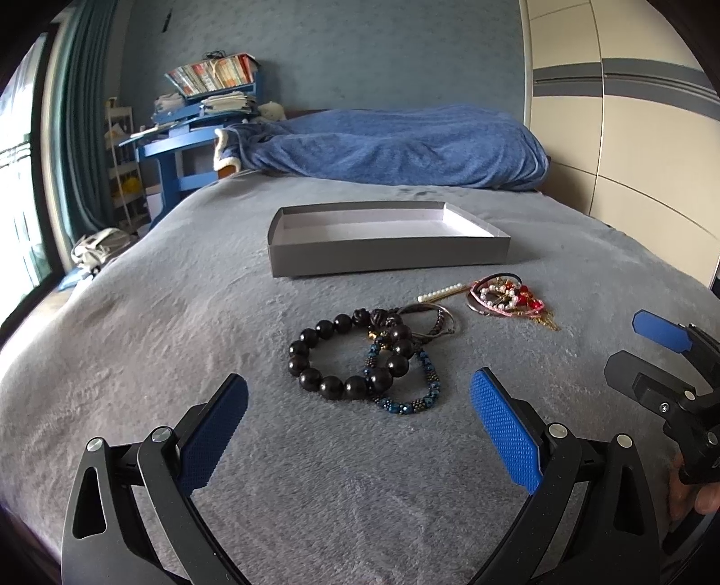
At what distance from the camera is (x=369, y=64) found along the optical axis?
1.328 meters

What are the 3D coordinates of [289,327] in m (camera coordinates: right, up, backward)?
(-0.057, -0.024, -0.215)

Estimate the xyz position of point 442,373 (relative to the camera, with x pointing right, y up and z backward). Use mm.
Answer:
(55, -50, -173)

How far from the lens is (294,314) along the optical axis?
230mm

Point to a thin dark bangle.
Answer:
(432, 315)

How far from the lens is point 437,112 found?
1.098 meters

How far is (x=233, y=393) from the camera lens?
9.5 cm

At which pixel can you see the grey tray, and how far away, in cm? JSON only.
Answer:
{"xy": [387, 257], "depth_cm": 28.6}

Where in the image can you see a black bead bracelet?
[347, 356]

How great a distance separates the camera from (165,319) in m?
0.216

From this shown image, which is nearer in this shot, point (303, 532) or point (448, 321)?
point (303, 532)

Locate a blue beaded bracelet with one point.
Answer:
(405, 387)

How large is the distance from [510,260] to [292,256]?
283 millimetres

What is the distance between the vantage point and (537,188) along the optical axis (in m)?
1.022

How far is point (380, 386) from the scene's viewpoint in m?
0.154

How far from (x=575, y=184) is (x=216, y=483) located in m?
1.930

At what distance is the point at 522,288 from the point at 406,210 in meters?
0.260

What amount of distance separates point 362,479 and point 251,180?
914mm

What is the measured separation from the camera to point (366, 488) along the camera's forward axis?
0.352 ft

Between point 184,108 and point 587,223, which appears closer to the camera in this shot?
point 587,223

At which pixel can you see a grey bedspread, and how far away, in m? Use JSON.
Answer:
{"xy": [135, 315], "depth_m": 0.213}

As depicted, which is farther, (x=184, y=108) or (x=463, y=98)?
(x=463, y=98)

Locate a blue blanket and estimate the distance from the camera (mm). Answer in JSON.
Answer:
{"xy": [396, 144], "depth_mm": 945}
